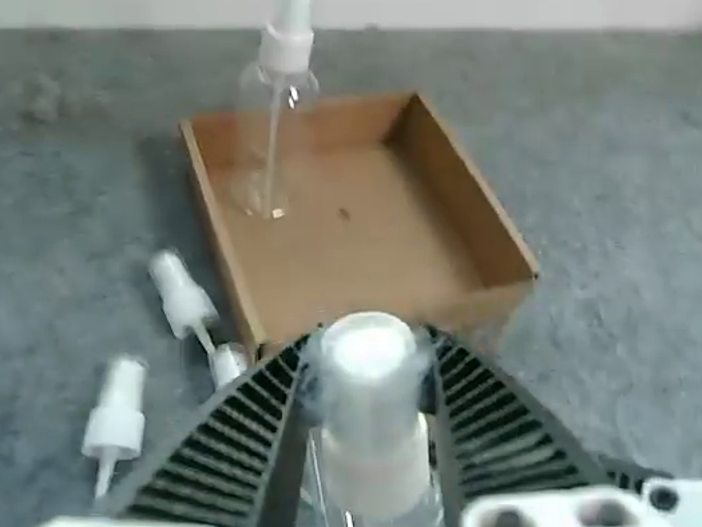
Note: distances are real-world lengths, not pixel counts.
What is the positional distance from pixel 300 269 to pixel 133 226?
0.096 m

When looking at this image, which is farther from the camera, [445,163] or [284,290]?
[445,163]

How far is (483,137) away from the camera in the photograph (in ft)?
1.428

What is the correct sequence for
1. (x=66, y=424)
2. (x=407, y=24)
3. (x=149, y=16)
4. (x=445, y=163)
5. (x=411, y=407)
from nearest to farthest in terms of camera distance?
1. (x=411, y=407)
2. (x=66, y=424)
3. (x=445, y=163)
4. (x=149, y=16)
5. (x=407, y=24)

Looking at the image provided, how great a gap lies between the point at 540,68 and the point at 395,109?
0.183 meters

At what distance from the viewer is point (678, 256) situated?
395 millimetres

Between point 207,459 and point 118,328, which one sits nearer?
point 207,459

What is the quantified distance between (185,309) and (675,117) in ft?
1.378

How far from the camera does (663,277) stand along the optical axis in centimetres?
38.2

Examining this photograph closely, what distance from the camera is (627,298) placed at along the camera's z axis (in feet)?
1.203

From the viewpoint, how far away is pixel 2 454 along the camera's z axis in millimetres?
260

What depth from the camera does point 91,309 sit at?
1.003 feet

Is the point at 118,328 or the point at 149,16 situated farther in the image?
the point at 149,16

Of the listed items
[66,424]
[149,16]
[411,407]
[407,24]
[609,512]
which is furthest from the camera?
[407,24]

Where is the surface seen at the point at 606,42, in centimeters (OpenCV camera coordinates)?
(23.2, -20.1, 54.3)

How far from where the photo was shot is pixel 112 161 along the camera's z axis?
1.197 ft

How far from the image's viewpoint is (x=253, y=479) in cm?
9.3

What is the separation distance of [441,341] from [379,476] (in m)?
0.034

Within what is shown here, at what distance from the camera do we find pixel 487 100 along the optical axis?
1.516ft

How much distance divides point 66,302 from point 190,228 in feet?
0.247

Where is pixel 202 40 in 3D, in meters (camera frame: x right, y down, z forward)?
(-0.109, -0.163, 0.446)

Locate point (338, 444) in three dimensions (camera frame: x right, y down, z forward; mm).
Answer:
(-2, 37, 125)

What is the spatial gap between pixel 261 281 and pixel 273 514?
0.240 metres
